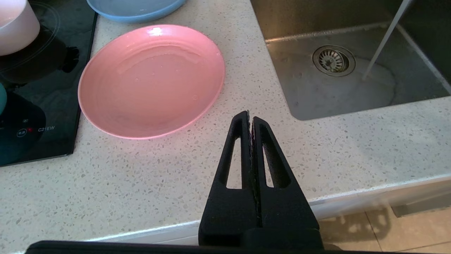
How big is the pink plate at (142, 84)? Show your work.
Real span ~ 20.4 cm
Edge pixels: (81, 109), (221, 54)
Apparent span = sqrt((221 - 81)**2 + (109 - 54)**2) = 150 px
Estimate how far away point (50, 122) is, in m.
0.313
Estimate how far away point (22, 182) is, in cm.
28.2
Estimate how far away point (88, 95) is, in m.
0.316
